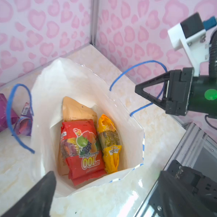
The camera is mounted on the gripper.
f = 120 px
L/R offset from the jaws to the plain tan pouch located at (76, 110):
10.3cm left
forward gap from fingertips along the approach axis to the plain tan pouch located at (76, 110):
32.8cm
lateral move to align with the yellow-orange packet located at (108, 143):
1.2cm right
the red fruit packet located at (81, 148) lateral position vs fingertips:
7.0cm left
